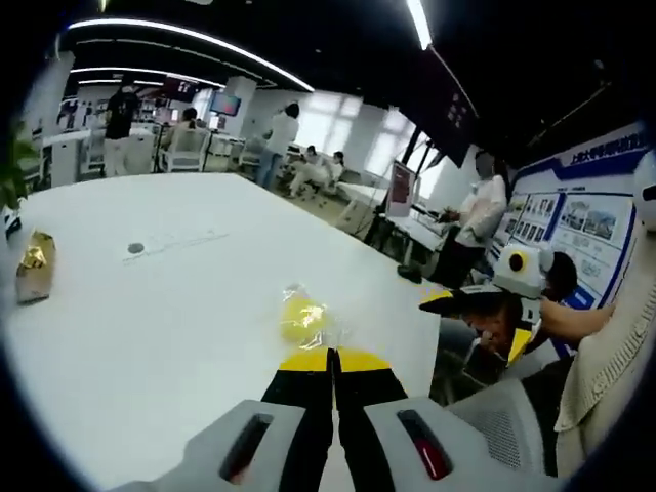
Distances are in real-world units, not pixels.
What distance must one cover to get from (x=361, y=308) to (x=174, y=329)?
1.210 feet

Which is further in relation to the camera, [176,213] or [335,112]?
[335,112]

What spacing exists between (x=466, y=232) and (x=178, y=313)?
64.28 inches

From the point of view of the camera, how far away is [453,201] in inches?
157.33

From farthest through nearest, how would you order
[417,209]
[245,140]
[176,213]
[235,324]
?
1. [245,140]
2. [417,209]
3. [176,213]
4. [235,324]

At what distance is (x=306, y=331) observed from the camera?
302 millimetres

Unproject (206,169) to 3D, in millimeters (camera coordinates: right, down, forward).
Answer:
(-2458, -1499, 3552)

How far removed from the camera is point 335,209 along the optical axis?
4111mm

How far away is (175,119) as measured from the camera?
2.160 meters

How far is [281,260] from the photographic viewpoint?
50.9 cm

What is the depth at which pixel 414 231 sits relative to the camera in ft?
2.912

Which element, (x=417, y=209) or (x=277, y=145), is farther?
(x=277, y=145)

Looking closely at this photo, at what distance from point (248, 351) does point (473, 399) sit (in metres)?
0.338

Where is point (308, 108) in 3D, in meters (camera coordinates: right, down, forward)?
(-0.637, -3.629, 4.865)

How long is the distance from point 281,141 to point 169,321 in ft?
11.889

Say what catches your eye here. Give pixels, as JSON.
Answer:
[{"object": "gold packet", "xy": [33, 263]}]

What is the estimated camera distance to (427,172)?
4.118m

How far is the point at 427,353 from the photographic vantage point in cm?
38.9
